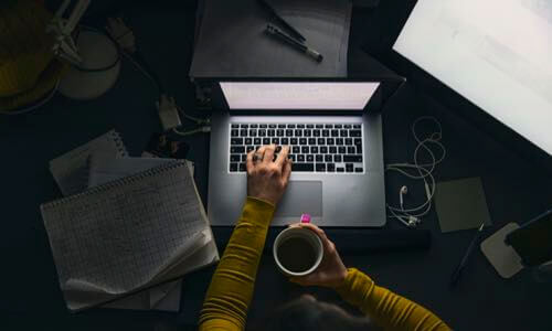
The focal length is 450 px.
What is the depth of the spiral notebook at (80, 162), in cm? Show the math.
Edges: (54, 181), (124, 145)
Physical size across the view ≈ 15.8 cm
Apparent size = sqrt((124 - 54)^2 + (181 - 145)^2) = 79 px
Distance from the camera = focal length * physical size / apparent size = 450 * 15.8 / 79 = 90.0 cm
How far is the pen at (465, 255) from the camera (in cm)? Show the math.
Edges: (483, 222), (450, 286)
Physical size across the view ≈ 13.5 cm
Apparent size = sqrt((483 - 450)^2 + (286 - 222)^2) = 72 px
Distance from the camera = focal length * physical size / apparent size = 450 * 13.5 / 72 = 84.4 cm
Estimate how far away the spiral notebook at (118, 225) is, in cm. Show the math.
Edges: (53, 261), (205, 208)
Physical size across the view ≈ 29.0 cm
Apparent size = sqrt((205 - 53)^2 + (261 - 208)^2) = 161 px
Distance from the camera = focal length * physical size / apparent size = 450 * 29.0 / 161 = 81.1 cm
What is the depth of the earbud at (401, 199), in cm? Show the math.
Edges: (405, 185), (400, 208)
Physical size across the view ≈ 4.7 cm
Apparent size = sqrt((405 - 400)^2 + (208 - 185)^2) = 24 px
Distance from the camera = focal length * physical size / apparent size = 450 * 4.7 / 24 = 88.1 cm
